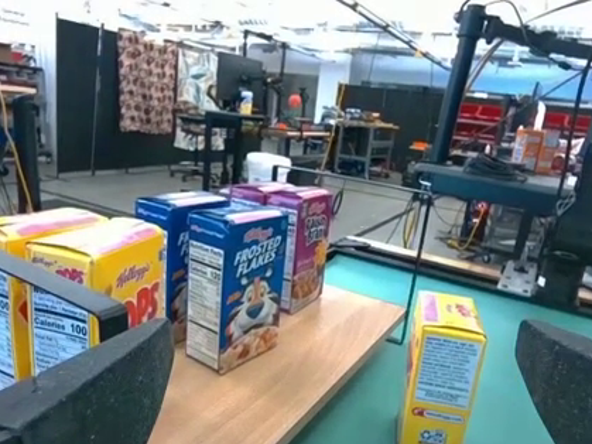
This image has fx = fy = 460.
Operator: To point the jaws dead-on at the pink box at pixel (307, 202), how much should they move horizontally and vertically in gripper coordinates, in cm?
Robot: 1.1 centimeters to the left / 4.7 centimeters down
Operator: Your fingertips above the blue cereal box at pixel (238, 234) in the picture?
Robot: No
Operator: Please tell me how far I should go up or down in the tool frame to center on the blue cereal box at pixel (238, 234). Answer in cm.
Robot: 4.0 centimeters down
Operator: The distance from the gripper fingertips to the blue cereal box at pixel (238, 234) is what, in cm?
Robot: Roughly 23.1 centimeters
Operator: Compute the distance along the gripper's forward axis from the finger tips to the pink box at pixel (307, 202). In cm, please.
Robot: Roughly 34.6 centimeters
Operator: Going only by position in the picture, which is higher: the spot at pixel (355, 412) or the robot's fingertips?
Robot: The robot's fingertips
